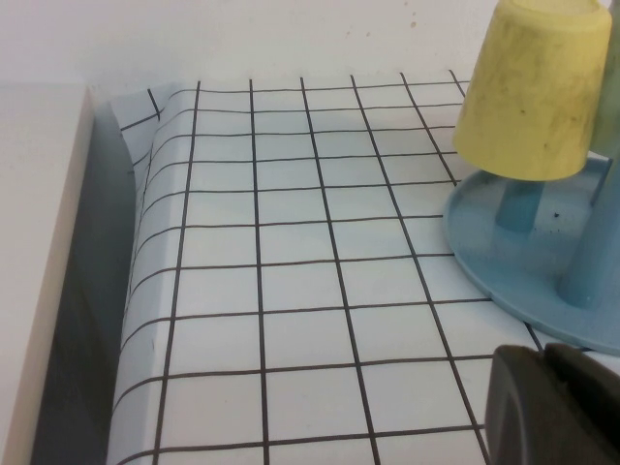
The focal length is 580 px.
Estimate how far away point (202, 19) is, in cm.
54.0
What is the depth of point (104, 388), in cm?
77.7
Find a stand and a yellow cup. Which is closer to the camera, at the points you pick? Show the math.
Stand: pixel (513, 263), depth ≈ 36.6 cm
Yellow cup: pixel (535, 87), depth ≈ 30.8 cm
Depths: 30.8 < 36.6
Closer: yellow cup
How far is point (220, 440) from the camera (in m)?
0.275
